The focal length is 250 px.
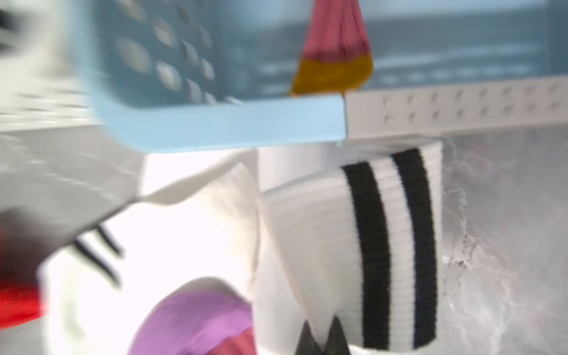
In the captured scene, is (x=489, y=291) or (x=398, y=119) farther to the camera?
(x=489, y=291)

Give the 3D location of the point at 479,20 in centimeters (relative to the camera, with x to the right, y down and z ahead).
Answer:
(11.6, -8.7, 13.9)

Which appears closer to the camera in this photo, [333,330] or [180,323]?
[333,330]

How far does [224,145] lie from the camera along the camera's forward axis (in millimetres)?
68

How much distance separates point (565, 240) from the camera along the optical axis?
133 millimetres

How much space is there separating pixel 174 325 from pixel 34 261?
0.321ft

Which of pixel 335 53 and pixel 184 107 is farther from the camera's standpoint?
pixel 335 53

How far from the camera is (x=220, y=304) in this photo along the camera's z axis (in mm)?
134

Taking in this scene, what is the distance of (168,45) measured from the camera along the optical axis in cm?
9.8

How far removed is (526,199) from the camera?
0.446 ft

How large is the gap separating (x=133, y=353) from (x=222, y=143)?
119mm

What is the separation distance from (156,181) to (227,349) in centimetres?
9.6

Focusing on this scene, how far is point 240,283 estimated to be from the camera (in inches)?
5.37

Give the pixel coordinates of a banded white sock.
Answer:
(333, 250)

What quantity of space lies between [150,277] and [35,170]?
0.09m

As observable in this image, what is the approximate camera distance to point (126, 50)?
0.257 feet

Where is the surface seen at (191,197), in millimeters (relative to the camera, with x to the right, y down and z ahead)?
(-48, 10, 141)

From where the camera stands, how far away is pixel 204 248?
0.450 ft
